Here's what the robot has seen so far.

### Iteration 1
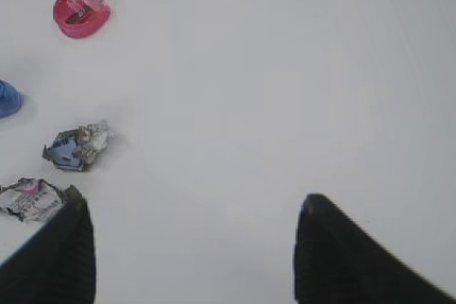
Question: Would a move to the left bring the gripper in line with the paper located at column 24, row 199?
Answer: yes


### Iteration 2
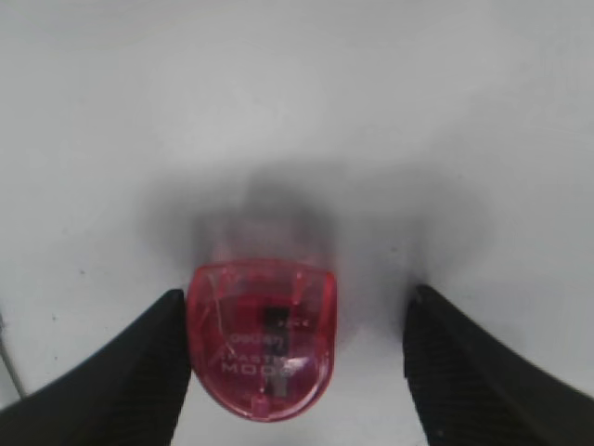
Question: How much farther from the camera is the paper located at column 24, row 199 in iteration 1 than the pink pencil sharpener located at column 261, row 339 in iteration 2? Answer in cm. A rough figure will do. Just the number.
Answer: 25

